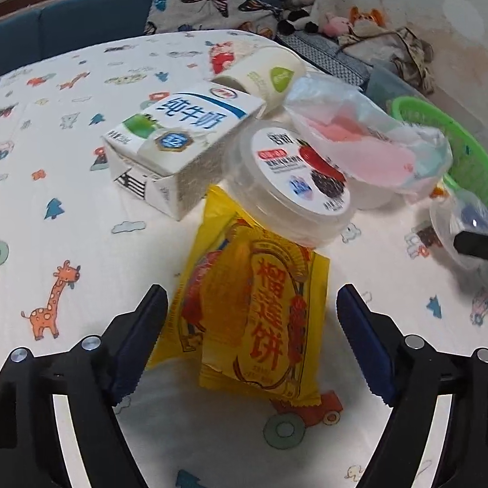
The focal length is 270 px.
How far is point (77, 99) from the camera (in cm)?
23.6
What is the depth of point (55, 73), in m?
0.27
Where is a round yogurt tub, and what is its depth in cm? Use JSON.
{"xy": [279, 178], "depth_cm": 14.4}
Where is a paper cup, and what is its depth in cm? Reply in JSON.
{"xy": [267, 74], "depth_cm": 21.1}
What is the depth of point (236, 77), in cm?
19.9
